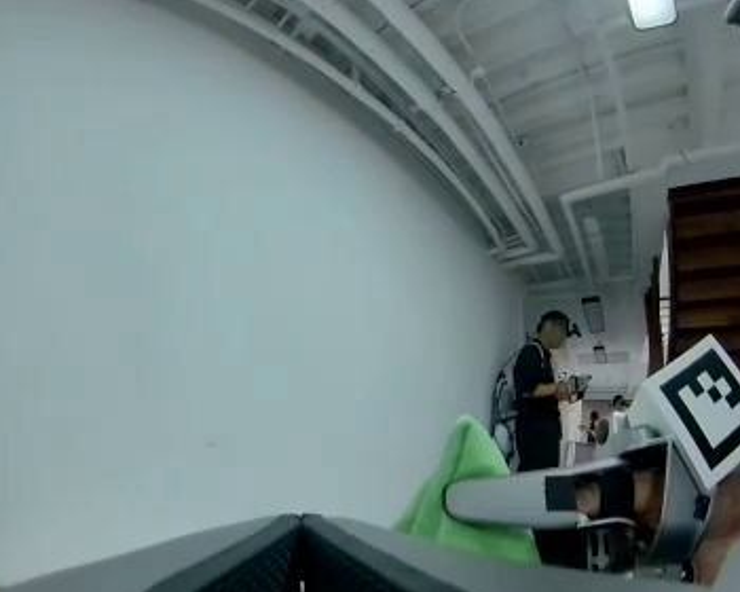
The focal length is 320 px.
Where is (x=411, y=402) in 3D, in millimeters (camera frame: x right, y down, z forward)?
(208, 497, 1473)

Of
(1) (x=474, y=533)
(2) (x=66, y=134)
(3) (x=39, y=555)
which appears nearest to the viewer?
(1) (x=474, y=533)

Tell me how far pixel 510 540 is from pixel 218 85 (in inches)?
56.36

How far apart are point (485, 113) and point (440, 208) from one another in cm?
72.3

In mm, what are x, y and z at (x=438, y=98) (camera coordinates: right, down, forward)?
(377, -1009, 1599)

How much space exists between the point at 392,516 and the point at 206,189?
149.8 cm

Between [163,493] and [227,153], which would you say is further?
[227,153]

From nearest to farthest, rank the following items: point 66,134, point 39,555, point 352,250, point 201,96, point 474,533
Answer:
point 474,533
point 39,555
point 66,134
point 201,96
point 352,250

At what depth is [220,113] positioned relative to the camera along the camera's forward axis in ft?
3.330

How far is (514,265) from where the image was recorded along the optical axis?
3.070m

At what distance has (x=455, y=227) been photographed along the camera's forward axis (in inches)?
91.83

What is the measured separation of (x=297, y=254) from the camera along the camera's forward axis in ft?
3.691

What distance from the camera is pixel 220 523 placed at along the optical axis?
2.188 ft

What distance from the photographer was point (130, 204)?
0.706 metres

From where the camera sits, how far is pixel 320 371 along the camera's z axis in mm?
1083

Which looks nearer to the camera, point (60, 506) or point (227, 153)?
point (60, 506)

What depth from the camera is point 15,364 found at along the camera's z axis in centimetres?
40.8

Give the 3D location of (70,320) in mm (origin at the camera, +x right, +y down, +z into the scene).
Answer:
(-674, 22, 530)

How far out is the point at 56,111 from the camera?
1.902 ft

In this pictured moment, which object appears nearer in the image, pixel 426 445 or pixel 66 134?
pixel 66 134

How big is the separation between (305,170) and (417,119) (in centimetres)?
94.1

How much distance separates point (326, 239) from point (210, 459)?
899mm

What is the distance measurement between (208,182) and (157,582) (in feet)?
3.500
